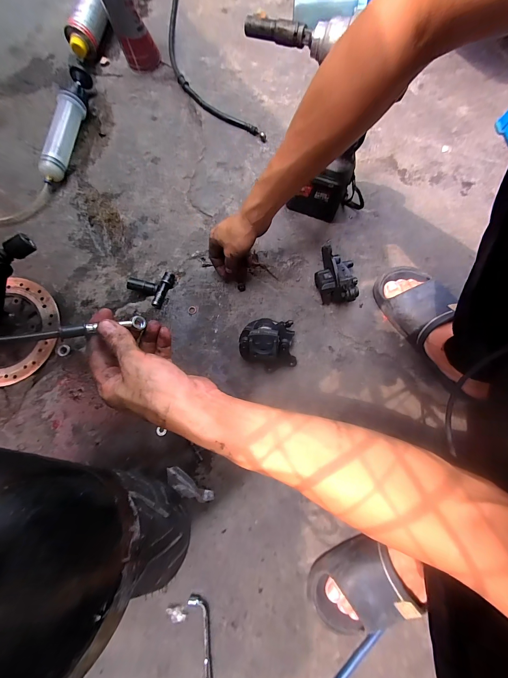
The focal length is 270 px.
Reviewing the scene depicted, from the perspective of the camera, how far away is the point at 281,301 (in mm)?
536

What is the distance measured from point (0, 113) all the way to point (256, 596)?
111.2 centimetres

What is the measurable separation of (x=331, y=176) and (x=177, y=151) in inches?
14.55

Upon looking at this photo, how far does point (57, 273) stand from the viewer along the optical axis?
0.548m

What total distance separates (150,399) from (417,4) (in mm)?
358

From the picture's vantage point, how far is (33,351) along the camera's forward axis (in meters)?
0.512

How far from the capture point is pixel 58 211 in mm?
573

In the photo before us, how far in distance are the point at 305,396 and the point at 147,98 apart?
772 mm

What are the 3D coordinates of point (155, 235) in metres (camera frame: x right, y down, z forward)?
(-0.209, -0.219, 0.572)

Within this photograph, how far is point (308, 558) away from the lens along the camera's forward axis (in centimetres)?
44.8

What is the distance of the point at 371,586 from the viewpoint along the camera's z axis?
39.2 centimetres

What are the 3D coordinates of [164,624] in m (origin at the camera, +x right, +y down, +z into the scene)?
(-0.142, 0.456, 0.431)

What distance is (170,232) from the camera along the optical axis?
0.572 m

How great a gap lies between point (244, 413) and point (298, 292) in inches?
13.80

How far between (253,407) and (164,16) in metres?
0.963

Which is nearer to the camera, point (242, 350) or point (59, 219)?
point (242, 350)

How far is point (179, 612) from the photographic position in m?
0.432

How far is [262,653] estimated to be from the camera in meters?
0.424

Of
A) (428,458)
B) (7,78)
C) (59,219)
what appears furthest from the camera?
(7,78)

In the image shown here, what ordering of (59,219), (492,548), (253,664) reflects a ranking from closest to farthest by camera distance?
(492,548) → (253,664) → (59,219)

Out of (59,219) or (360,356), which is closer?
(360,356)

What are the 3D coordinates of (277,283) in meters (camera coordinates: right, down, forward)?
(0.048, -0.115, 0.555)
